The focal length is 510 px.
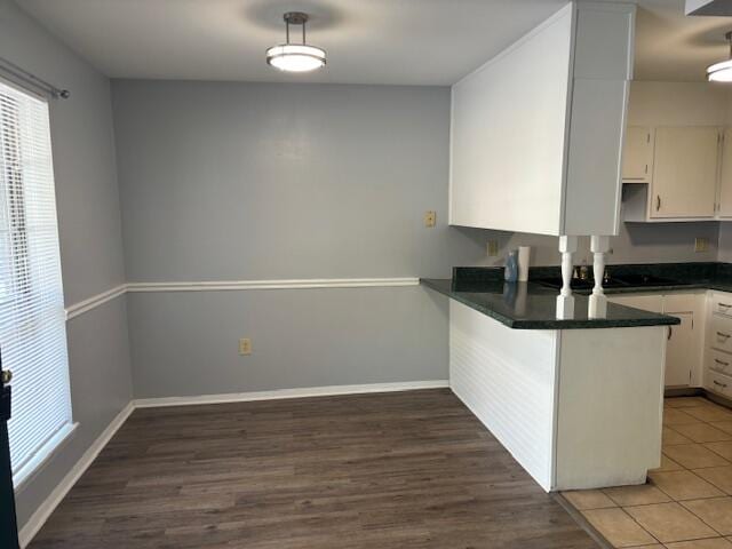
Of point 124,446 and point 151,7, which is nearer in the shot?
point 151,7

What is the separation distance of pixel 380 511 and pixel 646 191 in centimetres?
305

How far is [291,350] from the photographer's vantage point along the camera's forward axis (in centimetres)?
399

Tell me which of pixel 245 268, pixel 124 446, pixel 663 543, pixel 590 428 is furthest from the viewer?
pixel 245 268

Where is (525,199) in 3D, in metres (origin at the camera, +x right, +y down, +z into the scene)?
(0.88, -0.41, 2.85)

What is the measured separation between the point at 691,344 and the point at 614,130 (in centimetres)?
224

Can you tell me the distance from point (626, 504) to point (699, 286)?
203 cm

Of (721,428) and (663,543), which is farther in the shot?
(721,428)

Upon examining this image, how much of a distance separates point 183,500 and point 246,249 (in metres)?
1.83

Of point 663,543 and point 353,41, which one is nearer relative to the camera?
point 663,543

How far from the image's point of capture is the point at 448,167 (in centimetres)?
404

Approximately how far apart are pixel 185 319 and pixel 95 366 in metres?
0.80

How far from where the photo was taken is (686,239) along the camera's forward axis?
427cm

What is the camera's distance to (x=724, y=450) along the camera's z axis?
3104mm

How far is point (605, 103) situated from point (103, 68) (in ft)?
9.88

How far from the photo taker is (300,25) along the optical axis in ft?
8.57

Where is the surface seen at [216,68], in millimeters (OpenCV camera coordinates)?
(-974, -1347, 3355)

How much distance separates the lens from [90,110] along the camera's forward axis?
127 inches

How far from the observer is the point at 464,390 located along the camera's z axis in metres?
3.84

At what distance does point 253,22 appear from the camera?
2.54m

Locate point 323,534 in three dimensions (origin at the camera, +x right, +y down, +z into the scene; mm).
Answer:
(-193, 1173, 2318)

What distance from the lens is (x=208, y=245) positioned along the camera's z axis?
382 centimetres

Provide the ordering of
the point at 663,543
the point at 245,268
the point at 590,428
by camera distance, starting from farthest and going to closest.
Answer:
the point at 245,268 → the point at 590,428 → the point at 663,543
